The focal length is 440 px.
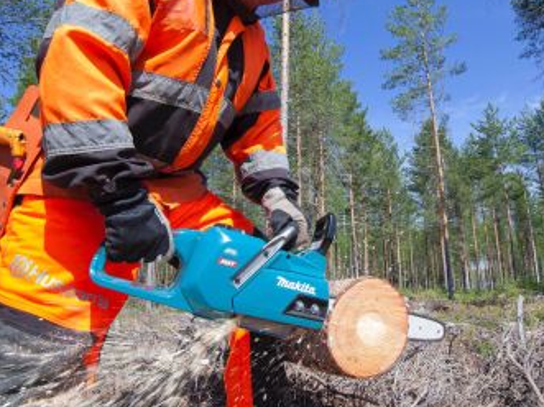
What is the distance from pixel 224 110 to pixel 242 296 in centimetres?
89

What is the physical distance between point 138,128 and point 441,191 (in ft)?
59.9

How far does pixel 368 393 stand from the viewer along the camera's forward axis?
243 cm

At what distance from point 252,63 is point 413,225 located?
35.0 metres

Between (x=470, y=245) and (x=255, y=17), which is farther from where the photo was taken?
(x=470, y=245)

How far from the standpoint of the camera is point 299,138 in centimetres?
1952

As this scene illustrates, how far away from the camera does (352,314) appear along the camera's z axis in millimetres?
1844

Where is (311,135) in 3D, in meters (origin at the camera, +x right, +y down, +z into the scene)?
(1.95, -3.27, 21.03)

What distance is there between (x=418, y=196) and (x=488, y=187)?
582cm

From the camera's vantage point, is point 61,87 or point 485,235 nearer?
point 61,87

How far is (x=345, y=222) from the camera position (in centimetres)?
2675

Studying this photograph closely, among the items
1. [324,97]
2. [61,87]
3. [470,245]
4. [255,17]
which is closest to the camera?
[61,87]

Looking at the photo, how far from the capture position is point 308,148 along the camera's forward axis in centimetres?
2162

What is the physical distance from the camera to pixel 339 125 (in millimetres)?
19465

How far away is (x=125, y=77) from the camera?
1.70 metres

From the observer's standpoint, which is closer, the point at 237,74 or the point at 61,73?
the point at 61,73

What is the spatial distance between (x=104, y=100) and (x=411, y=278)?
5007 cm

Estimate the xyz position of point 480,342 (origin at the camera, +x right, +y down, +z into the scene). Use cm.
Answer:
(177, 118, 356)

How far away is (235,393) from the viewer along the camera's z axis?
1763 mm

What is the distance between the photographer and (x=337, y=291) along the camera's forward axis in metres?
1.90

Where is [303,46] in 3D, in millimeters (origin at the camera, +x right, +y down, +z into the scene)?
(1246, -6075, 16879)

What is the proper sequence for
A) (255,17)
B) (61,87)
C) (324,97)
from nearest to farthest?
(61,87) < (255,17) < (324,97)

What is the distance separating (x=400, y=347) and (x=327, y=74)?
17.2 metres
